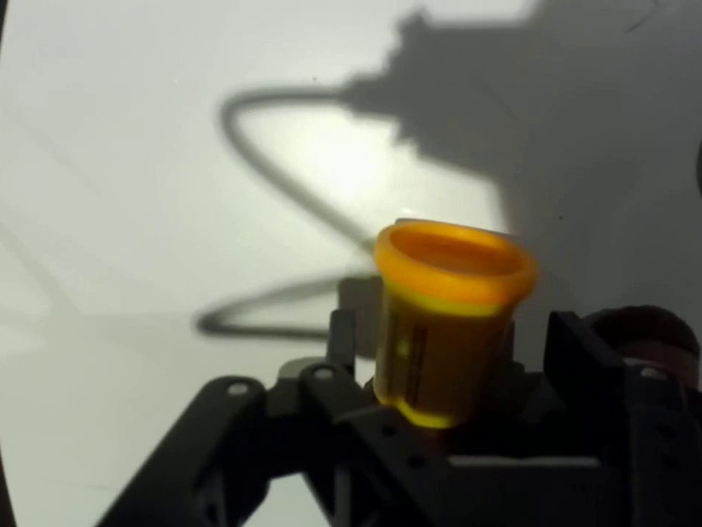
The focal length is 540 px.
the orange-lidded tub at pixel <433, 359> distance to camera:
6.1 in
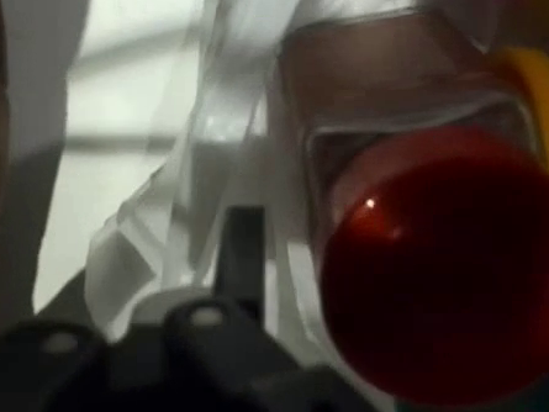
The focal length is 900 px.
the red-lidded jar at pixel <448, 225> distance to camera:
5.6 in
